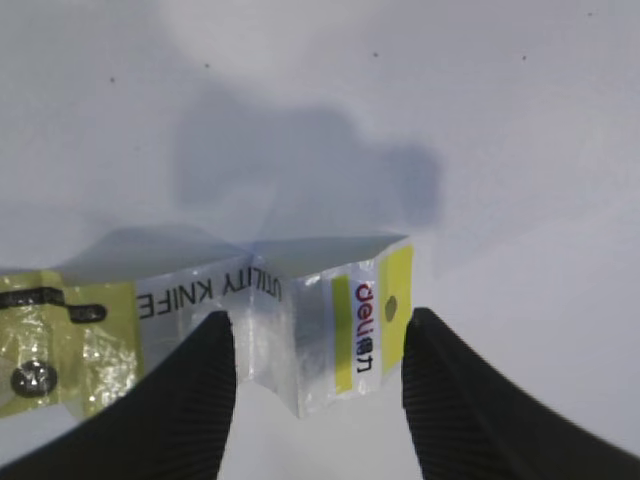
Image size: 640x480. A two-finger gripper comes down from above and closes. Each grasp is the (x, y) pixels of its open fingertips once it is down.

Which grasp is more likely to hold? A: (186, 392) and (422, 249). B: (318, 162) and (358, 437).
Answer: B

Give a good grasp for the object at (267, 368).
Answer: [[309, 192], [356, 418]]

